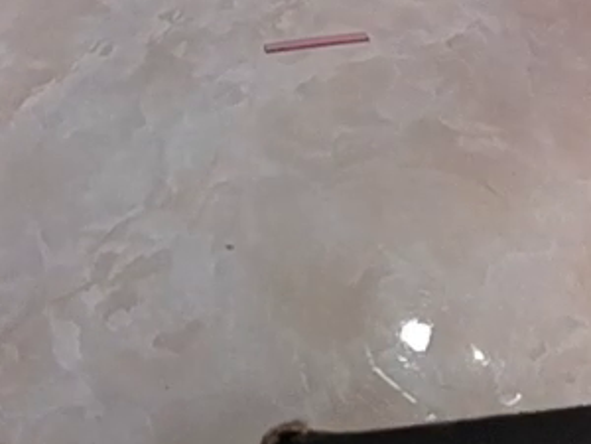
depth to the point at (x=471, y=308):
166 millimetres.
camera-to-point at (x=125, y=97) distance:
212 millimetres.
range to the point at (x=262, y=405):
150 millimetres.
